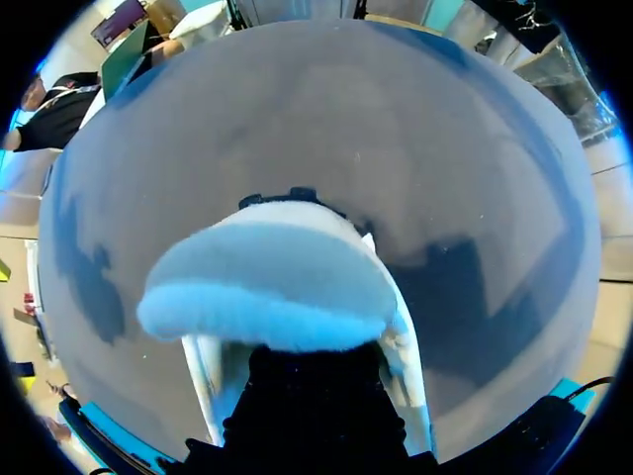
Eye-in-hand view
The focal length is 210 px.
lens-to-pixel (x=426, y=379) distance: 13.3cm
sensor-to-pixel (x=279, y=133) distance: 14.5cm
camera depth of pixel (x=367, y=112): 14.4cm
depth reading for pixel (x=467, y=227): 13.7cm
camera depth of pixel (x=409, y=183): 14.0cm
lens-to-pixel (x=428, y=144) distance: 14.1cm
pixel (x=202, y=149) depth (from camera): 14.7cm
